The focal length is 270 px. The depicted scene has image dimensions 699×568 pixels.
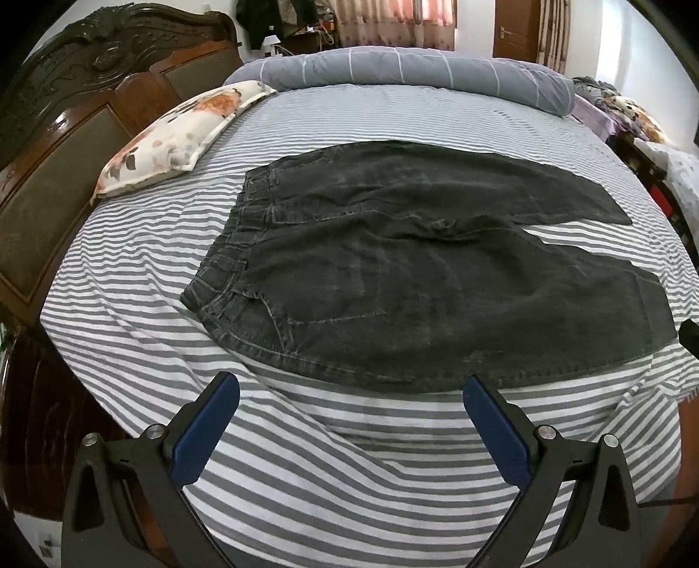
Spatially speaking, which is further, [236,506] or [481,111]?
[481,111]

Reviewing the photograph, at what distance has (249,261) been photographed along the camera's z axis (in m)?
0.32

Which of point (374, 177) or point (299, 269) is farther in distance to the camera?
point (374, 177)

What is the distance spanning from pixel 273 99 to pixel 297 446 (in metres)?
1.05

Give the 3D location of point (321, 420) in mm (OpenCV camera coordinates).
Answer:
(-28, 124, 245)

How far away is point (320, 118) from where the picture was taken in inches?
23.41

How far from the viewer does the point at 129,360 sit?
0.863 feet

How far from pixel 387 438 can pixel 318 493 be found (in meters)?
0.09

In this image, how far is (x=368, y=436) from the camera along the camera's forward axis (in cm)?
23.6

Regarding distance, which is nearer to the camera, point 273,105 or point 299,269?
point 299,269

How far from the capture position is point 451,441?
223mm

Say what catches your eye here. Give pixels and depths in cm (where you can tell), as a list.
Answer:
- grey-and-white striped bedsheet [350,472]: 20.1 cm
- dark grey denim pants [420,271]: 30.9 cm
- carved wooden headboard [66,127]
- floral cushion [175,136]: 44.9 cm

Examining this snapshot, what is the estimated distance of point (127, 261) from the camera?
366 mm

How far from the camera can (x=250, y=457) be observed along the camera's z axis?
16.7cm

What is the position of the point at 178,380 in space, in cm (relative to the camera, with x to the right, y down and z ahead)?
(-19.1, 9.5, 24.5)

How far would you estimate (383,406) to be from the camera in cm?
24.6

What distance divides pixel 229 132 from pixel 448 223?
676 mm

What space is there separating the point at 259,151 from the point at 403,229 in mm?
390
